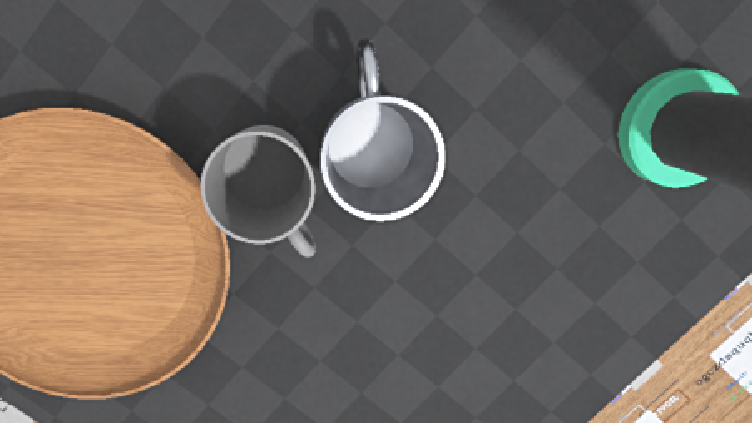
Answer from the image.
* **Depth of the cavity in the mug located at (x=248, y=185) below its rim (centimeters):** 8.1
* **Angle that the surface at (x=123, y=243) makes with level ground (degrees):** 0
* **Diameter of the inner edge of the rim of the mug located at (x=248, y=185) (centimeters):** 7.2
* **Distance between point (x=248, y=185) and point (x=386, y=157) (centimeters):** 11.2
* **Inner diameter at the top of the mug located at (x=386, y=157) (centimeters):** 7.7
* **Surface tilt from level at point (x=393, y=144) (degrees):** 0
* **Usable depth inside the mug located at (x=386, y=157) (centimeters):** 7.4
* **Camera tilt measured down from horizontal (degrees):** 75
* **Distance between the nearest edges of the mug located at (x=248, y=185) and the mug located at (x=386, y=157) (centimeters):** 0.6
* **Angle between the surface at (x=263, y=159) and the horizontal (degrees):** 0
